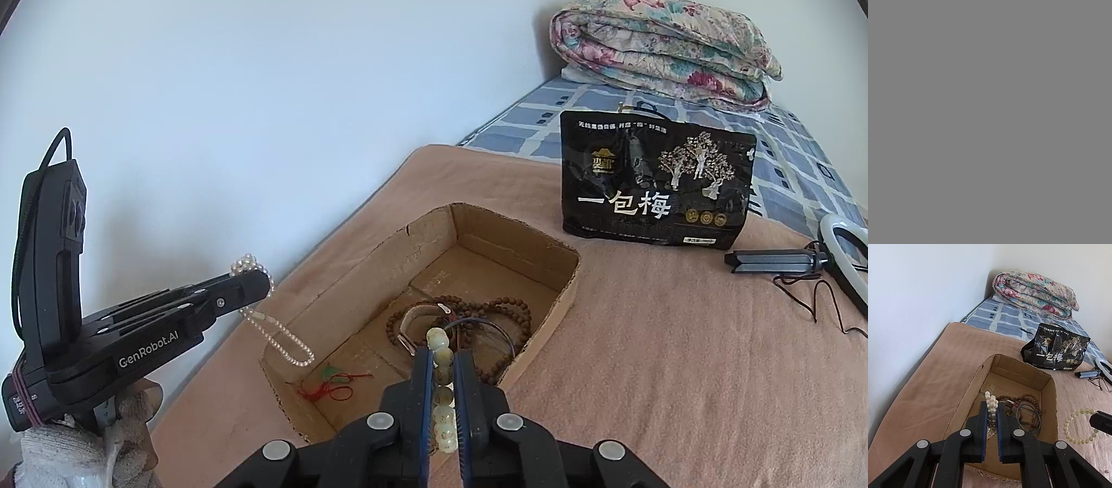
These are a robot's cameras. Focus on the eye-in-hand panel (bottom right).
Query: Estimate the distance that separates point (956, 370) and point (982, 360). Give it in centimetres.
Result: 8.8cm
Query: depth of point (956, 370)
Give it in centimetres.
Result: 35.7cm
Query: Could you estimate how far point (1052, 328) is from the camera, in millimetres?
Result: 369mm
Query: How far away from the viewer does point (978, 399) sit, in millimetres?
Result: 299mm
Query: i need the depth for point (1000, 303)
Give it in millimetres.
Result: 1017mm
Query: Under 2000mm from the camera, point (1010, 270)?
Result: yes
